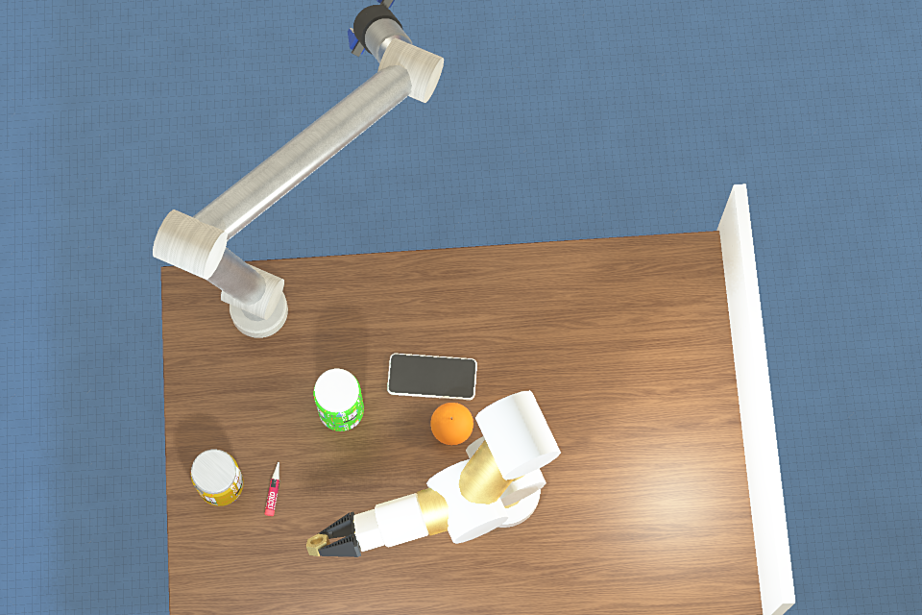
how far is the jar @ (338, 400) from the nut @ (317, 544) in real life
A rough figure will do. Write numbers in words.
Answer:
One foot.
how far is the phone @ (432, 377) from the surface at (53, 19) in real life
A rough figure will do. Write numbers in words.
Answer:
Five feet.
how far is the surface at (444, 434) from the surface at (211, 239) in real life
A rough figure will do. Write numbers in words.
Answer:
Two feet.
how far is the surface at (195, 466) from the surface at (510, 477) in real life
A rough figure will do. Write numbers in words.
Answer:
Two feet.
